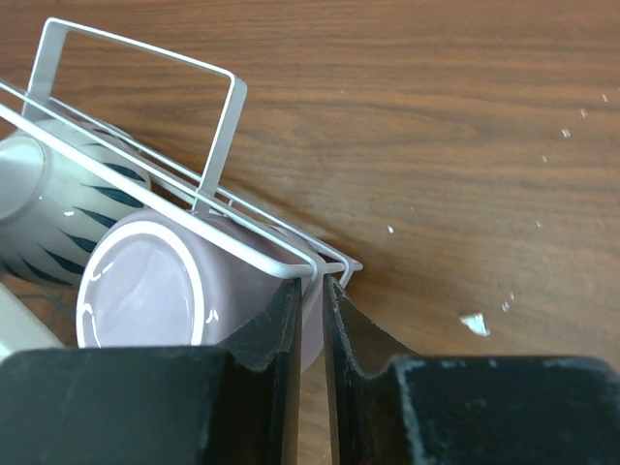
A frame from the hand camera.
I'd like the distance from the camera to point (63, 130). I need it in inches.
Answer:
Around 8.6 inches.
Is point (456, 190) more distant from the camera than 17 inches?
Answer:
No.
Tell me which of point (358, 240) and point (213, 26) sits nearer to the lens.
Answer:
Point (358, 240).
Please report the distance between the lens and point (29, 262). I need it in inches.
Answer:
Around 8.1 inches.
